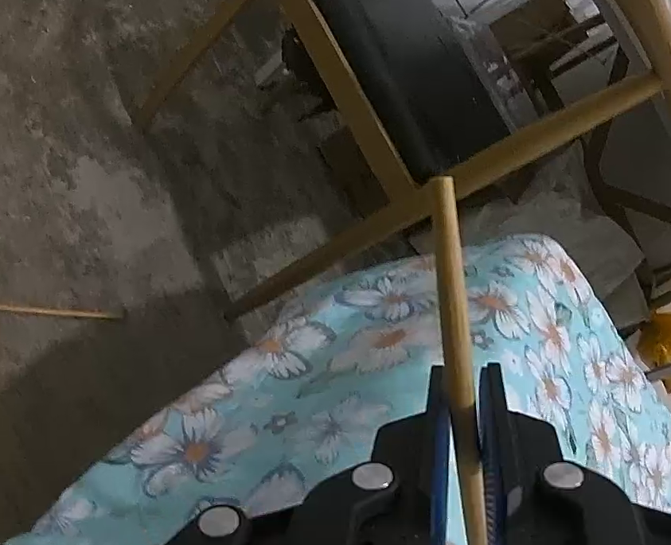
Report the depth difference of the point at (314, 153) with respect to the point at (185, 301). Answer in cm.

34.4 cm

what is distance of the point at (529, 213) to the camera
Answer in cm.

99.0 cm

Measure the point at (521, 177) to the point at (185, 301), straight line. Answer in cm.

74.7 cm

which of the point at (281, 399) and the point at (521, 177) does the camera see from farther away

the point at (521, 177)

depth from camera for the point at (366, 301)
Answer in cm.

34.2 cm

Range to the point at (168, 256)? Answer in cm.

71.0 cm

